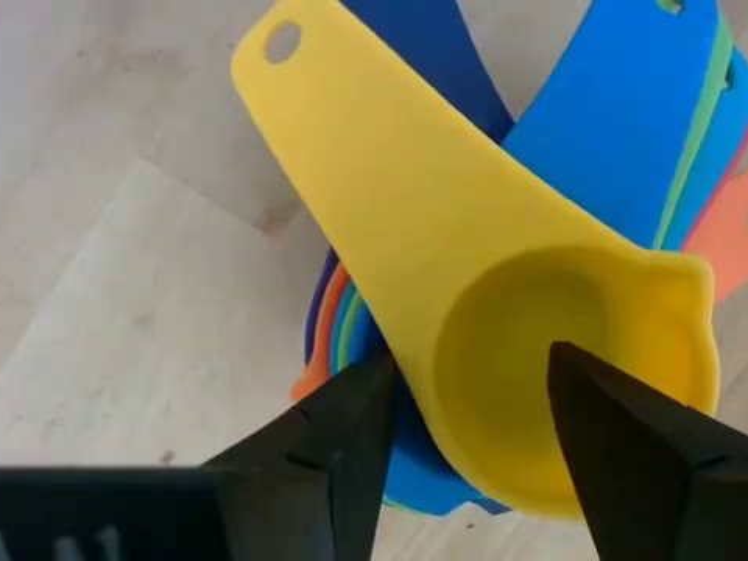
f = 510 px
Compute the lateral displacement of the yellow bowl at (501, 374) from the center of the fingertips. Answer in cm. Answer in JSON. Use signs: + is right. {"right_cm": 0.5}
